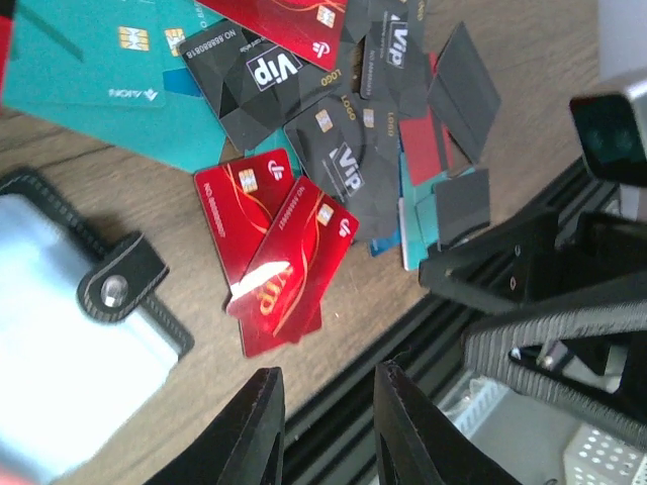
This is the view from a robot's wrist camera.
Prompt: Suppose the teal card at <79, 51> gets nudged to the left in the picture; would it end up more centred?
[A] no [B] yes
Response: [A]

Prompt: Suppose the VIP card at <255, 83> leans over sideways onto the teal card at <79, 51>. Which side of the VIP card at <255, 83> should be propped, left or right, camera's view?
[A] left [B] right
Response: [A]

